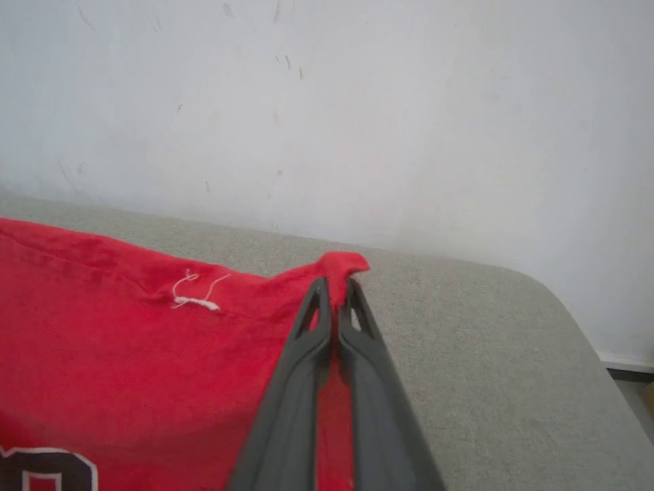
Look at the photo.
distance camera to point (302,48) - 43.9 centimetres
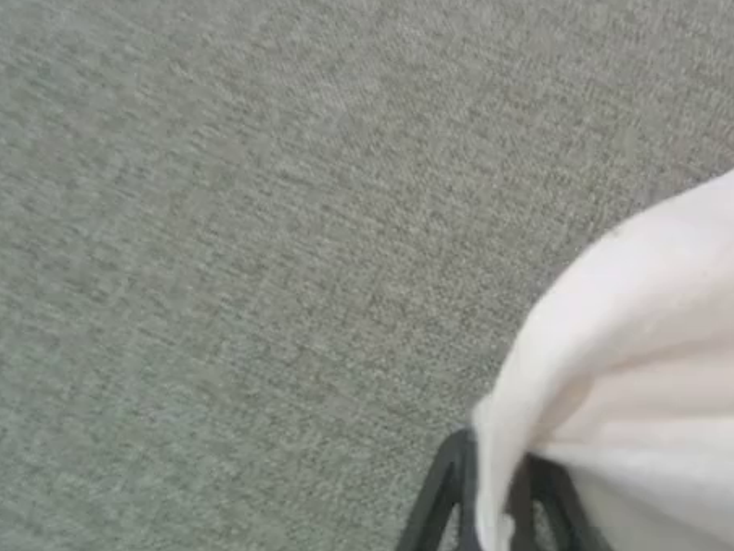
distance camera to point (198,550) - 12.6 centimetres
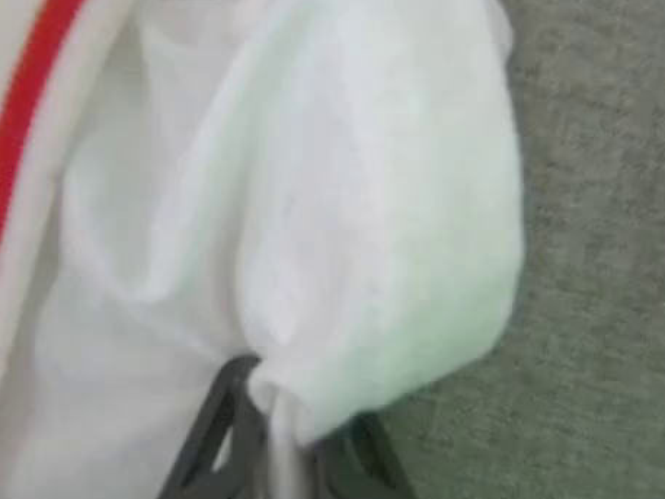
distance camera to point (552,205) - 10.1 centimetres
